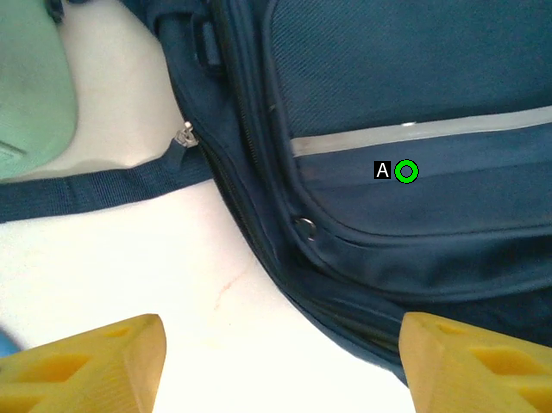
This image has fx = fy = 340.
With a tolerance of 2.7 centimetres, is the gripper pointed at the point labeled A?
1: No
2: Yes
1
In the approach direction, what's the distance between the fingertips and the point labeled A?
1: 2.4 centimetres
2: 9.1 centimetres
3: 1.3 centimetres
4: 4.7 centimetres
2
